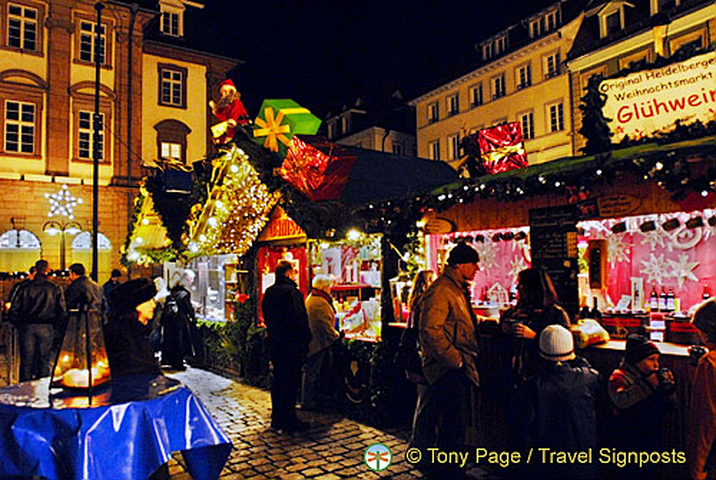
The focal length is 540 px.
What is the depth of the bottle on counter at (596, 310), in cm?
560.5
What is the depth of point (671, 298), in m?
6.168
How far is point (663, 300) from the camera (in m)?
6.250
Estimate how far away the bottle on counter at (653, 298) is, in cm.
633.6
